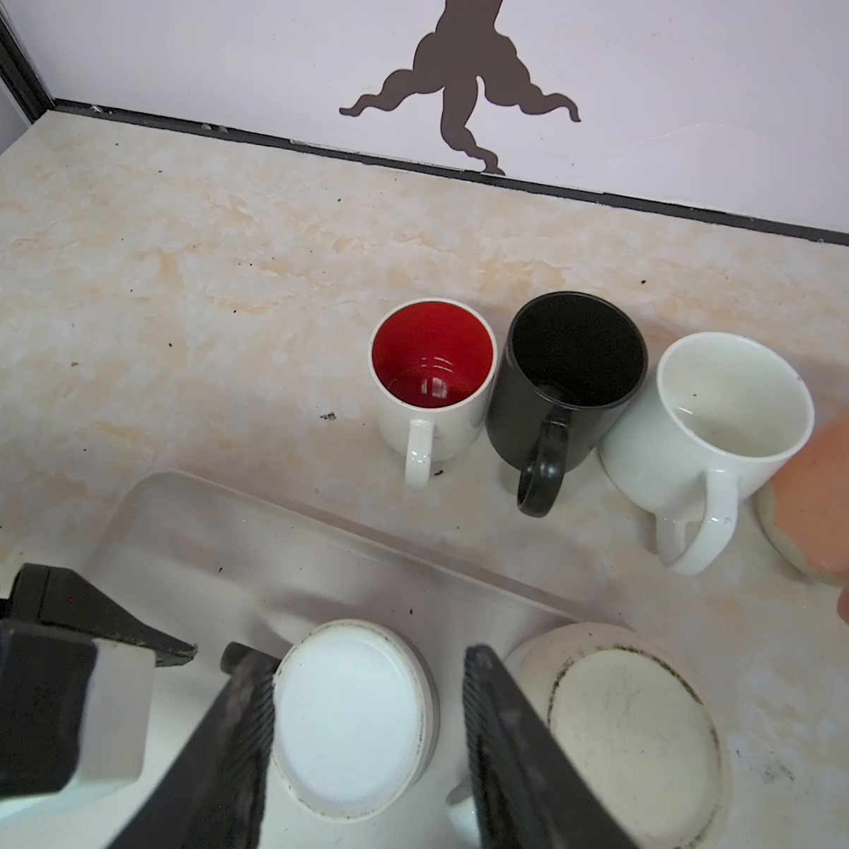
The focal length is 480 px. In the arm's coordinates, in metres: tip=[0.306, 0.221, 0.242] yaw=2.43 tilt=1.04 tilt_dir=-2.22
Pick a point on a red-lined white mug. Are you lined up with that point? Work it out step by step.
Red-lined white mug: pixel (434, 343)
Spot straight below the gripper: (389, 703)
Error right in the picture ≈ 0.039 m
Error up in the picture ≈ 0.217 m
Picture right, in the arm's axes = (cos(yaw), sin(yaw)) = (cos(2.43), sin(2.43)) = (-0.757, 0.653)
Picture up, in the arm's axes = (-sin(yaw), cos(yaw)) = (-0.653, -0.757)
Move = error right * picture right + error up * picture up = 0.039 * (-0.757, 0.653) + 0.217 * (-0.653, -0.757) = (-0.171, -0.139) m
New position = tip + move = (0.306, 0.221) + (-0.171, -0.139) = (0.135, 0.082) m
Distance to move = sqrt((-0.171)^2 + (-0.139)^2) = 0.220 m
Lined up (within 0.02 m)? 0.220 >= 0.02, so no
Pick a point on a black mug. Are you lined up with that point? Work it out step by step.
Black mug: pixel (575, 351)
Spot straight below the gripper: (389, 703)
Error right in the picture ≈ 0.134 m
Error up in the picture ≈ 0.195 m
Picture right, in the arm's axes = (cos(yaw), sin(yaw)) = (cos(2.43), sin(2.43)) = (-0.757, 0.653)
Picture up, in the arm's axes = (-sin(yaw), cos(yaw)) = (-0.653, -0.757)
Move = error right * picture right + error up * picture up = 0.134 * (-0.757, 0.653) + 0.195 * (-0.653, -0.757) = (-0.229, -0.060) m
New position = tip + move = (0.306, 0.221) + (-0.229, -0.060) = (0.077, 0.161) m
Distance to move = sqrt((-0.229)^2 + (-0.060)^2) = 0.237 m
Lined up (within 0.02 m)? 0.237 >= 0.02, so no
